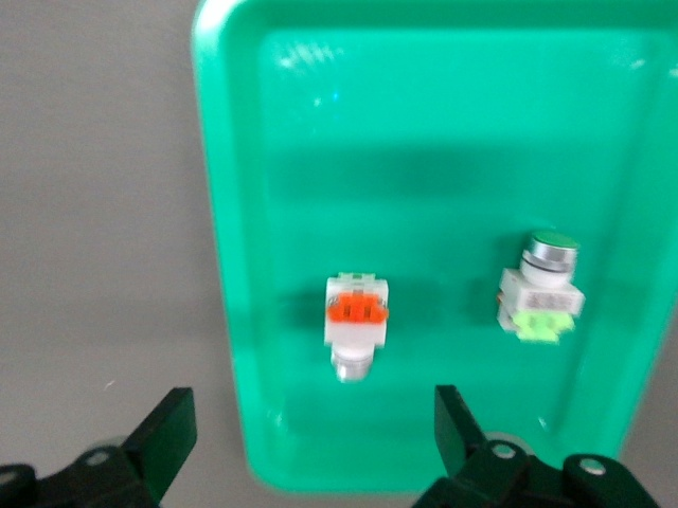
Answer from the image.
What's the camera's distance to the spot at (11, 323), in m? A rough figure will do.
roughly 0.28 m
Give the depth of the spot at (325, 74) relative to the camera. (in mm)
roughly 215 mm
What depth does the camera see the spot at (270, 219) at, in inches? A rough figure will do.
roughly 10 in
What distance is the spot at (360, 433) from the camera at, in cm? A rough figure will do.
roughly 32 cm
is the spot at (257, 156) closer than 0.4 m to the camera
yes
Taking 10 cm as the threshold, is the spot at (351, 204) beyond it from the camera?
yes
